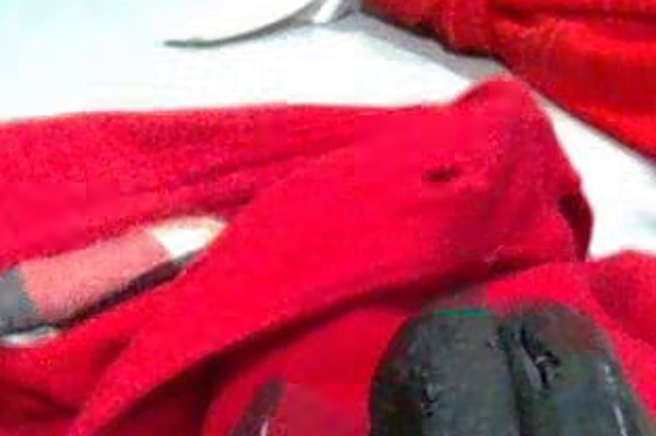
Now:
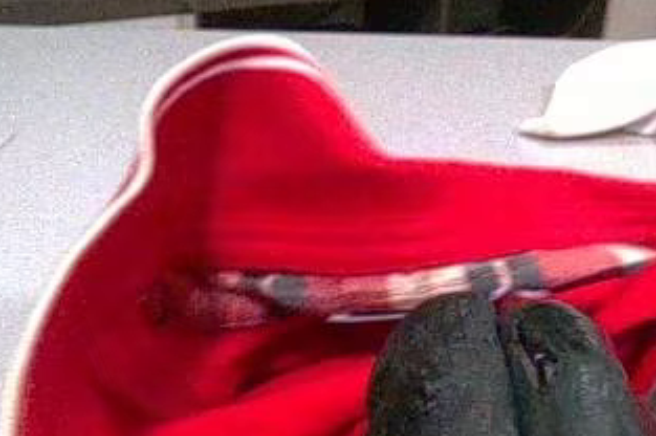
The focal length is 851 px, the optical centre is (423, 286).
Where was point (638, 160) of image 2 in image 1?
[308, 59]
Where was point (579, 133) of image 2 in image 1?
[235, 33]
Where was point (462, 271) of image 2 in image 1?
out of view
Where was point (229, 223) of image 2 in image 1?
out of view
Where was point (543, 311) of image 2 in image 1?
on the gripper
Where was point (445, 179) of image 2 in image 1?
out of view
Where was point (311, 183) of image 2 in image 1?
out of view
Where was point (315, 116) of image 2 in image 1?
out of view
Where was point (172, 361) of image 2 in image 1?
out of view
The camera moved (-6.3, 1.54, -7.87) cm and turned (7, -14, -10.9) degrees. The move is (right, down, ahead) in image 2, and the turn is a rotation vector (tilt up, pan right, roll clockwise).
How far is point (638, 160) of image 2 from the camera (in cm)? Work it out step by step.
In image 1: (308, 59)
Lens distortion: small
With the camera's turn undone = (308, 59) rotated by (-7, 14, 10.9) degrees = (551, 169)
Shift in x = 551 - 638 = -87 px
Pixels from centre = 551 - 423 = 128 px
Depth = (focal length · move right - pixels from centre · move ahead) / shift = (851 · (-6.3) - 128 · (-7.87)) / (-87) = (-5361.3 - (-1007.36)) / (-87) = -4353.94 / (-87) = 50.0 cm
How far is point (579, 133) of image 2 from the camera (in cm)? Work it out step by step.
In image 1: (235, 33)
Lens distortion: small
With the camera's turn undone = (235, 33) rotated by (-7, 14, 10.9) degrees = (486, 136)
Shift in x = 486 - 579 = -93 px
Pixels from centre = 486 - 423 = 63 px
Depth = (focal length · move right - pixels from centre · move ahead) / shift = (851 · (-6.3) - 63 · (-7.87)) / (-93) = (-5361.3 - (-495.81)) / (-93) = -4865.49 / (-93) = 52.3 cm
